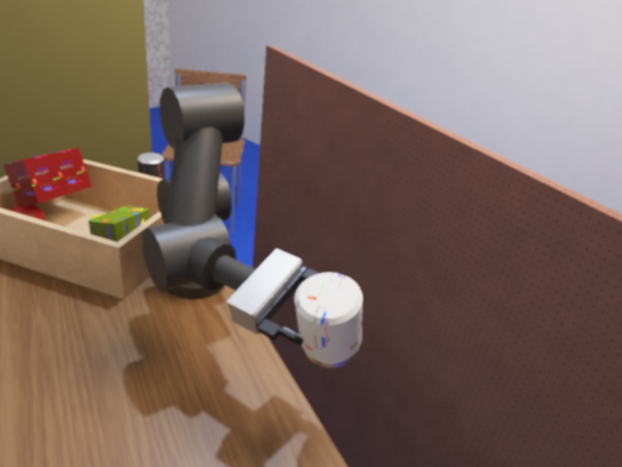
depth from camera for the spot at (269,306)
Close to 681 mm.
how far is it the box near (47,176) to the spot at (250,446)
~752 mm
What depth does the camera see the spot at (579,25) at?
Around 2498 mm.
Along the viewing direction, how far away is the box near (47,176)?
The camera is 1074 mm from the box near (47,176).
